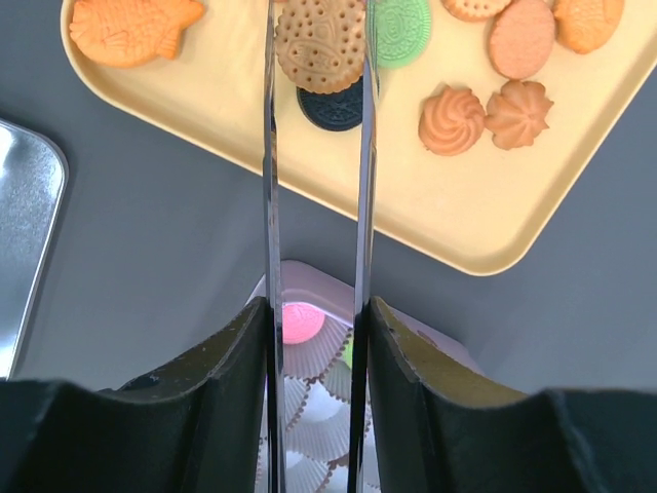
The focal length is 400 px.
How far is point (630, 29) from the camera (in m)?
0.248
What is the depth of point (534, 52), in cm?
23.8
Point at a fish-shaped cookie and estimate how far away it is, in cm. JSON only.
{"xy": [133, 28], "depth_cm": 19.3}
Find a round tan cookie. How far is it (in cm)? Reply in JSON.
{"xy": [320, 41], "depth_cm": 18.7}
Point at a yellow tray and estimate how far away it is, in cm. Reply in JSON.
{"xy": [462, 221], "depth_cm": 28.0}
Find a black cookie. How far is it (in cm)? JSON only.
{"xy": [329, 106], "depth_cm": 22.4}
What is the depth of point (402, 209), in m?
0.269
